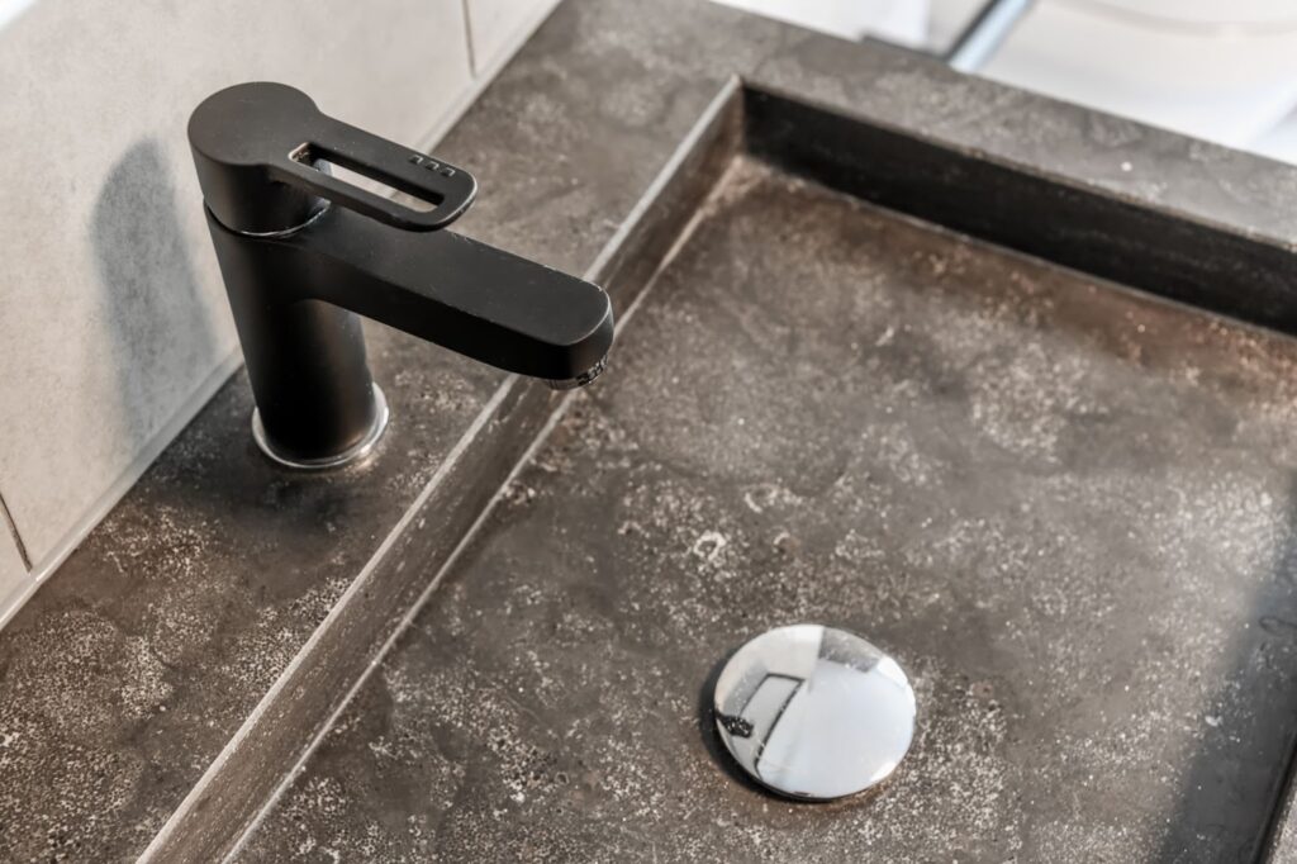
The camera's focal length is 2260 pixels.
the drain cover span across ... 6.1 cm
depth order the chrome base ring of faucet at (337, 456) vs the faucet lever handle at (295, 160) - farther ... the chrome base ring of faucet
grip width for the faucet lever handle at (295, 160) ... 3.7 cm
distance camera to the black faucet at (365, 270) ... 72.9 cm
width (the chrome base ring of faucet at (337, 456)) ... 4.7 cm
